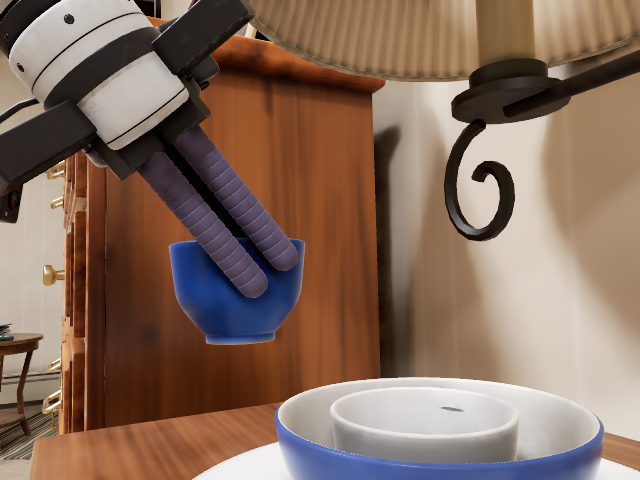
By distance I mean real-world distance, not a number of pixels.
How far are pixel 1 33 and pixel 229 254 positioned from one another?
5.67 inches

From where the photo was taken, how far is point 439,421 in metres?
0.275

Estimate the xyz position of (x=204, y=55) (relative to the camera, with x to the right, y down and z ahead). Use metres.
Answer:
(-0.057, -0.091, 0.248)

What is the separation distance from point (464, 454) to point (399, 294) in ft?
2.316

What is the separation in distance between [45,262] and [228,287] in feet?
13.608

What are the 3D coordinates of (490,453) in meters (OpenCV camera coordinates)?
(0.069, 0.086, 0.202)

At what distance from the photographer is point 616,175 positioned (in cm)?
55.1

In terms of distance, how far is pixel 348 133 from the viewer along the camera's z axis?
812mm

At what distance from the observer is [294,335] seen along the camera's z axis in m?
0.743

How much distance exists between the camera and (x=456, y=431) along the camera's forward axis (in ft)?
0.883

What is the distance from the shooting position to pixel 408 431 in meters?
0.278

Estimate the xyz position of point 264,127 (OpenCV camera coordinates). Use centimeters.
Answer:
(-8.2, -16.7, 74.5)

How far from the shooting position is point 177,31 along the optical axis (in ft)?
0.769

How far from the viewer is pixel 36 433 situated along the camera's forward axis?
305.7 cm

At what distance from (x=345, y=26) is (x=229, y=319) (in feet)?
1.384

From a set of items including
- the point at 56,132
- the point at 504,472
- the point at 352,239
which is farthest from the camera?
the point at 352,239

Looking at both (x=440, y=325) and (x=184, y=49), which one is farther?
(x=440, y=325)

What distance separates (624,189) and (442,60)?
0.851 ft

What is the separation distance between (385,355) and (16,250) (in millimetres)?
3747

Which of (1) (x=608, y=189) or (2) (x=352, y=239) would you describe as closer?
(1) (x=608, y=189)

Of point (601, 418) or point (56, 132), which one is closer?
point (56, 132)

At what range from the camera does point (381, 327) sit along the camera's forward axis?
94.8 cm

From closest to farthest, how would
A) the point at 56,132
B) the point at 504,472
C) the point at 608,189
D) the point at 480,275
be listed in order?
the point at 504,472 → the point at 56,132 → the point at 608,189 → the point at 480,275
